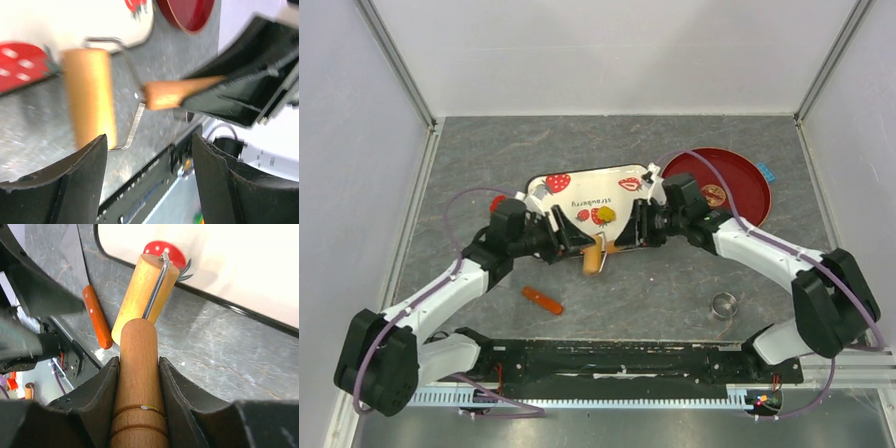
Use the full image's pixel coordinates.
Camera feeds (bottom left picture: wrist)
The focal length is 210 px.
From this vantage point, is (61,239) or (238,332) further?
(61,239)

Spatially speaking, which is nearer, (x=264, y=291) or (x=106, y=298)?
(x=264, y=291)

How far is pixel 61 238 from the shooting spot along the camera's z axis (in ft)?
1.367

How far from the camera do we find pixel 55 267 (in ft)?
1.495

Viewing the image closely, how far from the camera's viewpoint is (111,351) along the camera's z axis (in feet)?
1.227

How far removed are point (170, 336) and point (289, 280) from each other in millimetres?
140

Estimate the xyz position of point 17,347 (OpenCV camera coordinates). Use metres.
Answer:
(-0.097, 0.009, 0.152)

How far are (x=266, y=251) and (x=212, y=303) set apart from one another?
0.221 feet

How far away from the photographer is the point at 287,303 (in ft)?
0.601

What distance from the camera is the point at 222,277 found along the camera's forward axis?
0.216 metres

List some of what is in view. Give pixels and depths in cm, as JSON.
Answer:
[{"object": "drum", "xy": [145, 292], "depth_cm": 19.3}]

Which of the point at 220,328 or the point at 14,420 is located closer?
the point at 14,420

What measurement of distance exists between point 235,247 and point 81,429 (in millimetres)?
208

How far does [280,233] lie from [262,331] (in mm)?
84

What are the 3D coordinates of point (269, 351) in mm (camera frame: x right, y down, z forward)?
(112, 14, 202)

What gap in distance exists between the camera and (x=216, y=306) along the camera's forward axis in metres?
0.228

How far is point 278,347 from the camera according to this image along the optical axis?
19.7cm

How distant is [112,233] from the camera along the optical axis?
1.000ft
